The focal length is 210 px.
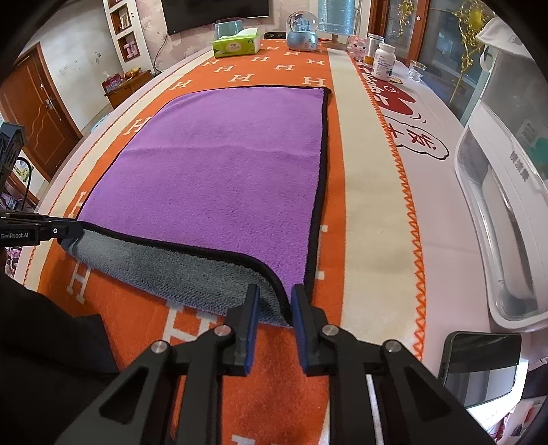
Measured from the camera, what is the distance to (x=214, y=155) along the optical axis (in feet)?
0.68

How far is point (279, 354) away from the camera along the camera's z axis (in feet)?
0.41

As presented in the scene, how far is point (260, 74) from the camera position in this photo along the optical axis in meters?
0.34

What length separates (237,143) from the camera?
0.22 m

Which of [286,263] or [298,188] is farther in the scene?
[298,188]

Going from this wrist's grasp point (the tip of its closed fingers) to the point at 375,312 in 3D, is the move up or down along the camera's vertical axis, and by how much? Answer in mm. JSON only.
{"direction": "down", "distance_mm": 20}

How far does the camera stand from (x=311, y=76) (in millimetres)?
334

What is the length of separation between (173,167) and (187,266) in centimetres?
12.4

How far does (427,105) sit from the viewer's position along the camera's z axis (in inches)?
12.37

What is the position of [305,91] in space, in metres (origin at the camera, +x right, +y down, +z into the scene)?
(0.048, -0.231, 0.277)

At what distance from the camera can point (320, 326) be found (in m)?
0.08

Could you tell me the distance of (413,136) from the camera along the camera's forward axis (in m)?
0.24

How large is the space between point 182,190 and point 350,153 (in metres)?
0.18

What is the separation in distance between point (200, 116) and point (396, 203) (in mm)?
277

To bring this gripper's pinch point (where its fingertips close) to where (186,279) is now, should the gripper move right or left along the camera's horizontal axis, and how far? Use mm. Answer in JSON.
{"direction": "left", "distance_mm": 66}

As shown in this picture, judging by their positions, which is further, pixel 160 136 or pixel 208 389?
pixel 160 136

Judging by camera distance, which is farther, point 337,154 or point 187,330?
point 337,154

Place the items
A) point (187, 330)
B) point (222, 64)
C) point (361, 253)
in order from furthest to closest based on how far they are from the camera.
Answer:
point (222, 64), point (361, 253), point (187, 330)

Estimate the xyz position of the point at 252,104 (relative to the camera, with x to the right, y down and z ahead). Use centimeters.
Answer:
(-3.3, -18.9, 25.9)

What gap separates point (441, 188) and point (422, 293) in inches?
5.62

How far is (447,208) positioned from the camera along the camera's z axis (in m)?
0.18

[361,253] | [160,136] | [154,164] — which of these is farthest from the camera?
[160,136]

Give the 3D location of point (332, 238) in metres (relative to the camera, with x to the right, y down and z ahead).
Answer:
(0.046, 0.002, 0.163)

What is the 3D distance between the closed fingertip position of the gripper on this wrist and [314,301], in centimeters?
3.0

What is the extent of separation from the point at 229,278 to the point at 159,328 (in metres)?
0.07

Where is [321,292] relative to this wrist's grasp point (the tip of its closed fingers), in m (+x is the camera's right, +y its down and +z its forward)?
(0.032, 0.004, 0.014)

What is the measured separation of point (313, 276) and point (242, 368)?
0.303 feet
